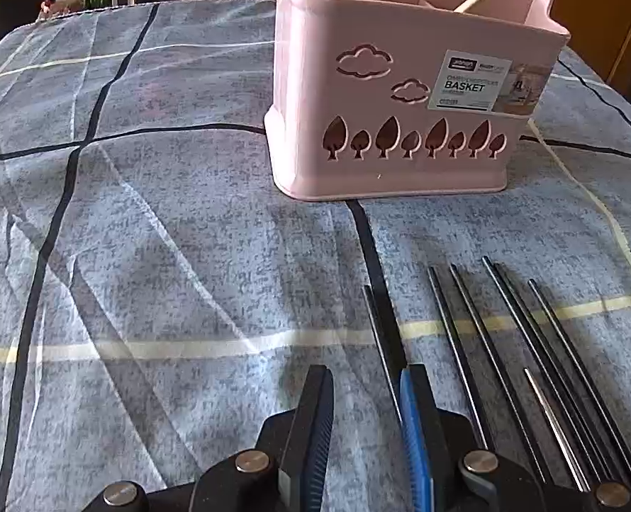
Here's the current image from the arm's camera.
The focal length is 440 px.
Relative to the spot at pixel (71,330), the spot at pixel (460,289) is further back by 3.1cm.
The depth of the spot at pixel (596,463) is 13.9cm.
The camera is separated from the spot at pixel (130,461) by 13.4cm.
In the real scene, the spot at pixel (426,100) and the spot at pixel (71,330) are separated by 19.5cm, point to point.
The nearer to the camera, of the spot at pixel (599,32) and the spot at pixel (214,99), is the spot at pixel (214,99).
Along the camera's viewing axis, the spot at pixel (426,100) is 20.1cm out.
